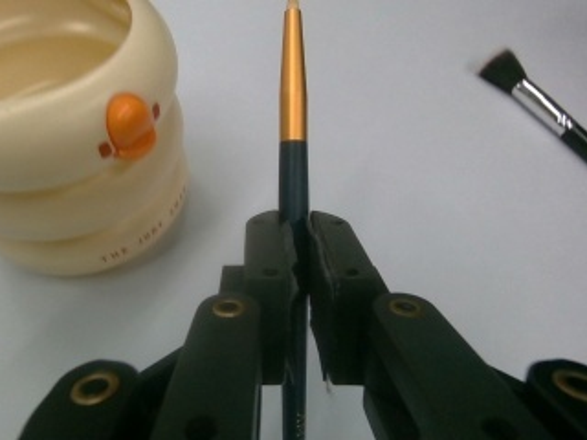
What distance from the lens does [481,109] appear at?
290mm

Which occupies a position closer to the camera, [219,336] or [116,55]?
[219,336]

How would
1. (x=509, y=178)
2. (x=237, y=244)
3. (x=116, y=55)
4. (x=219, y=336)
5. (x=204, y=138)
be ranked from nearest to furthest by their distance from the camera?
(x=219, y=336)
(x=116, y=55)
(x=237, y=244)
(x=204, y=138)
(x=509, y=178)

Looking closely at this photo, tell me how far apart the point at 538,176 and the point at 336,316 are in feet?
0.79

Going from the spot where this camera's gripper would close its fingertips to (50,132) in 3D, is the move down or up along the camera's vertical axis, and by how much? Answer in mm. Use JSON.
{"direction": "up", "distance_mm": 33}

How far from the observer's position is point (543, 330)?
205 mm

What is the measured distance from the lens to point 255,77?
272 mm

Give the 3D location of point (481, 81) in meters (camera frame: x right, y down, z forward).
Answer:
(0.138, -0.102, 0.307)

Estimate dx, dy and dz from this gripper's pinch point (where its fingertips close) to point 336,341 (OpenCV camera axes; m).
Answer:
(0.009, 0.015, -0.039)

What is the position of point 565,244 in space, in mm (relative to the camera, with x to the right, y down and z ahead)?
(152, 14, 237)

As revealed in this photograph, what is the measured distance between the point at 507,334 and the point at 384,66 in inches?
7.78

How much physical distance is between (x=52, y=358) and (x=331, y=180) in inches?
6.53

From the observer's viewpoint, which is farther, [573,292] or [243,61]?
[243,61]

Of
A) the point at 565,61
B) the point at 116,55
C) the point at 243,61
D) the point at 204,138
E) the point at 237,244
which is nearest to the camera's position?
the point at 116,55

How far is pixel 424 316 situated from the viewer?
0.07 m

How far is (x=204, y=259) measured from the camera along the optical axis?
0.639ft

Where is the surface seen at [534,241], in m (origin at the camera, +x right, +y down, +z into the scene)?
(0.134, 0.012, 0.234)

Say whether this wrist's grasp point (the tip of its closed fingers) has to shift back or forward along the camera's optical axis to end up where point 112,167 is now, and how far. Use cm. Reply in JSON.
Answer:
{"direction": "forward", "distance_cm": 1.9}

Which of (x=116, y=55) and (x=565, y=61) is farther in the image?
(x=565, y=61)

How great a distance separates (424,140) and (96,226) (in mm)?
205

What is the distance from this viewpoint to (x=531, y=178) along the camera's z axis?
0.26 meters

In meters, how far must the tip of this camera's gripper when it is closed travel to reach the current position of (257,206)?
0.10

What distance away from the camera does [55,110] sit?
4.26 inches

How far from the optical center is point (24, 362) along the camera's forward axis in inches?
6.16

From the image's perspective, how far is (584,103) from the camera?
12.25 inches

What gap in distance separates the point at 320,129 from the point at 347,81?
53 mm

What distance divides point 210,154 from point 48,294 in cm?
11.2
